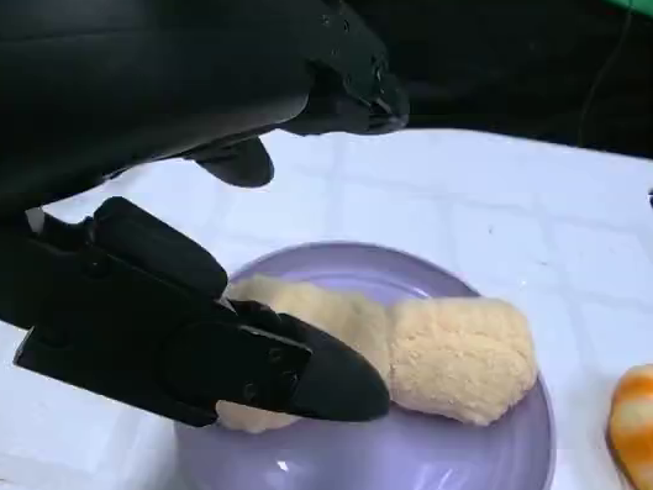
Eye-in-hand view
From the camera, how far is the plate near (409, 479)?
23.4 cm
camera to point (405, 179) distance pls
42.5 cm
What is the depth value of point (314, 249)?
30.3 cm
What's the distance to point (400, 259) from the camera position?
30.0 cm
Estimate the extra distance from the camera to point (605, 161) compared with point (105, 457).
25.1 cm
